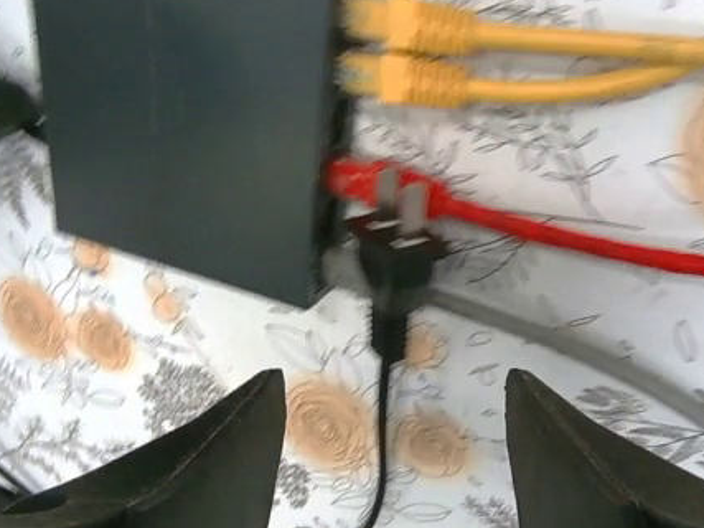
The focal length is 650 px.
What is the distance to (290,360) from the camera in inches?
9.45

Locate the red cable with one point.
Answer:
(614, 249)

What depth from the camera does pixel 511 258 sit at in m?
0.19

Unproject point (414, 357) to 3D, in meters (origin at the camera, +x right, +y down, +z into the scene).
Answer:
(0.021, 0.032, 0.217)

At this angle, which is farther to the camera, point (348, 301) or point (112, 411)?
point (112, 411)

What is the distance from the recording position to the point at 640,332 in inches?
7.11

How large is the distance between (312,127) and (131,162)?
0.215ft

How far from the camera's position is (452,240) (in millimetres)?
197

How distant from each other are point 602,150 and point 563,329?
54 mm

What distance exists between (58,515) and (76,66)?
168 mm

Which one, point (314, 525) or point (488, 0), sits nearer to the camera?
point (488, 0)

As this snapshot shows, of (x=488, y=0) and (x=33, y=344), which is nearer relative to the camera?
(x=488, y=0)

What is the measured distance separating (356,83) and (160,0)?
0.194 ft

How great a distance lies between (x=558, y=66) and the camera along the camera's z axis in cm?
16.8

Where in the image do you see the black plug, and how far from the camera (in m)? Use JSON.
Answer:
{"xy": [394, 253], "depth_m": 0.171}

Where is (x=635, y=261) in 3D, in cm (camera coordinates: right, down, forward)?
(7.1, -0.1, 15.8)

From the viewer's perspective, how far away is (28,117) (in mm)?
235

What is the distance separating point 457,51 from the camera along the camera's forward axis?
165 mm

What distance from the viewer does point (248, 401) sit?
0.396 ft
